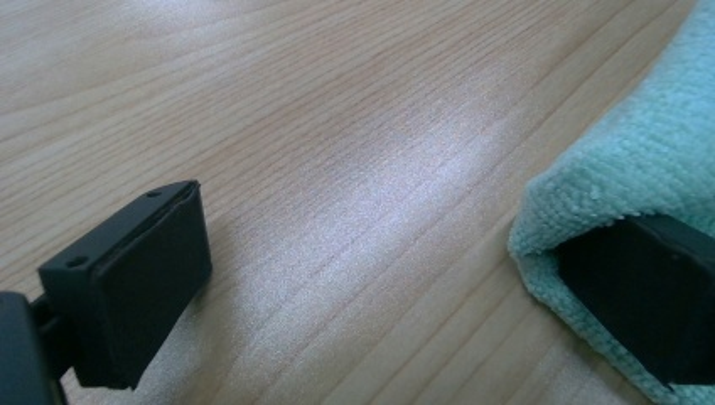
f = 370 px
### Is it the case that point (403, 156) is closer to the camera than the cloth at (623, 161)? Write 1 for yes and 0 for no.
0

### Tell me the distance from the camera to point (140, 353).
About 65 millimeters.

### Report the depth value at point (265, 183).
It's about 106 millimeters away.

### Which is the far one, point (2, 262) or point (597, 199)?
Farther: point (2, 262)

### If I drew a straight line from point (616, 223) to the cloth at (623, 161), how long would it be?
It comes to 12 millimeters.

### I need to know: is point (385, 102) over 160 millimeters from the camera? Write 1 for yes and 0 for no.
0

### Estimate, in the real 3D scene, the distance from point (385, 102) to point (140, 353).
Close to 93 millimeters.

